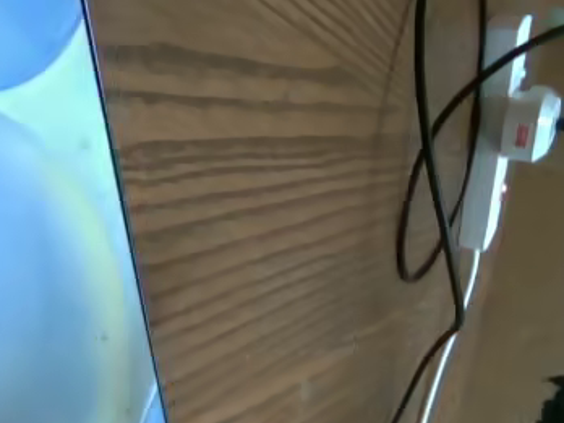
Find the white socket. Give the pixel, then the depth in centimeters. (511,122), 42.4 centimetres
